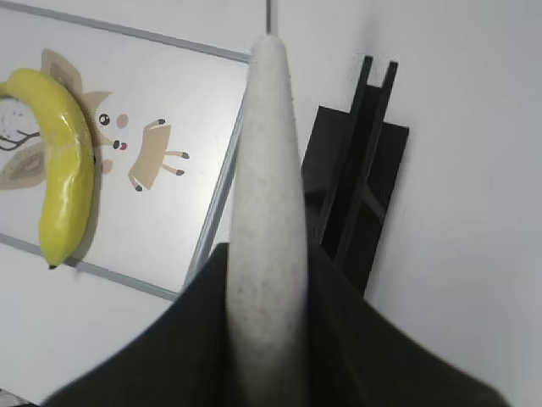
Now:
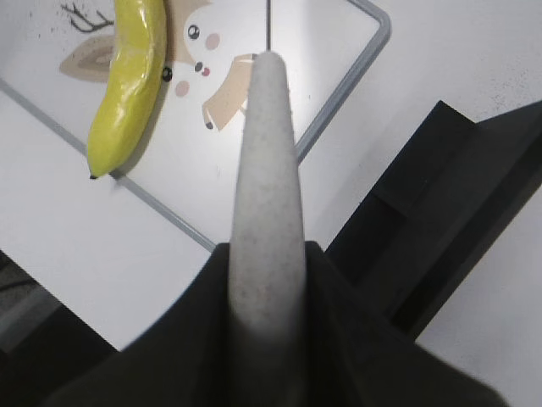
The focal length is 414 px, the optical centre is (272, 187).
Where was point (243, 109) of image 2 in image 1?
[164, 165]
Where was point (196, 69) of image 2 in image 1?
[115, 147]
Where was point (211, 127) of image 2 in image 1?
[140, 189]
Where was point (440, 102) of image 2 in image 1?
[320, 107]
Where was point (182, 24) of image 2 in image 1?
[93, 116]
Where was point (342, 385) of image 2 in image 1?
on the gripper
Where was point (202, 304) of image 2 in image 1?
on the gripper
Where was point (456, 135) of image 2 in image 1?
[339, 126]
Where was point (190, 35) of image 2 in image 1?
[102, 122]
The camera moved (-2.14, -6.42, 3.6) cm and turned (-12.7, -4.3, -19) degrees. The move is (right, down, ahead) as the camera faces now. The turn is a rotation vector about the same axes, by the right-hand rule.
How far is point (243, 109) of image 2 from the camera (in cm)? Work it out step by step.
Same point in image 1: (164, 165)
Lens distortion: small
Without the rotation = (164, 165) rotated by (12.7, 4.3, 19) degrees = (221, 43)
Parallax in y = 43 - 109 = -66 px
Pixels from centre = 43 - 187 = -144 px
Depth = (focal length × move down - pixels from centre × move ahead) / parallax = (414 × (-6.42) - (-144) × 3.6) / (-66) = (-2657.88 - (-518.4)) / (-66) = -2139.48 / (-66) = 32.4 cm
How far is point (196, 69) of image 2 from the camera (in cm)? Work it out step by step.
Same point in image 1: (115, 147)
Lens distortion: small
Without the rotation = (115, 147) rotated by (12.7, 4.3, 19) degrees = (178, 8)
Parallax in y = 8 - 69 = -61 px
Pixels from centre = 8 - 187 = -179 px
Depth = (focal length × move down - pixels from centre × move ahead) / parallax = (414 × (-6.42) - (-179) × 3.6) / (-61) = (-2657.88 - (-644.4)) / (-61) = -2013.48 / (-61) = 33.0 cm
